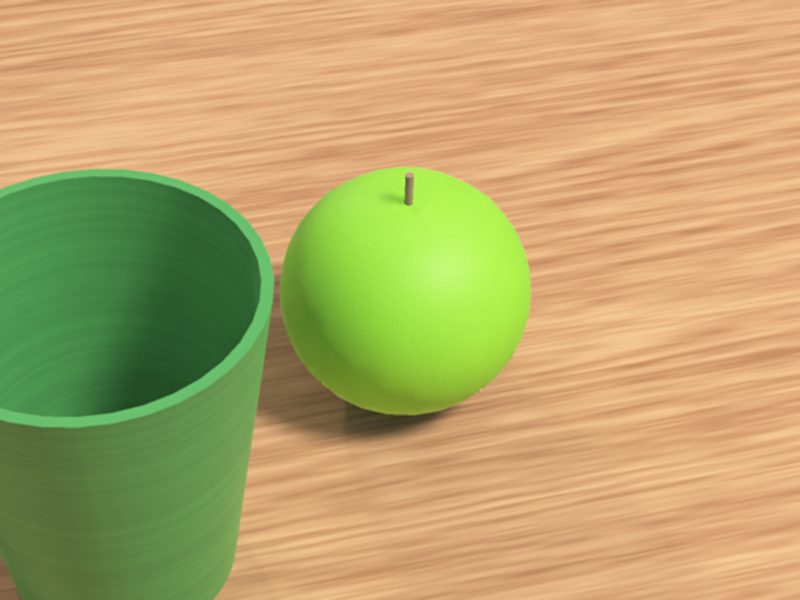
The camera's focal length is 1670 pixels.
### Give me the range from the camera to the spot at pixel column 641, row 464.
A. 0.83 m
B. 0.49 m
B.

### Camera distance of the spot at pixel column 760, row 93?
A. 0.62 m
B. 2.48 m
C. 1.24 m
A.

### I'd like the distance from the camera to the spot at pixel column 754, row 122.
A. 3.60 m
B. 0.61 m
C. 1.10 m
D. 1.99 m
B.

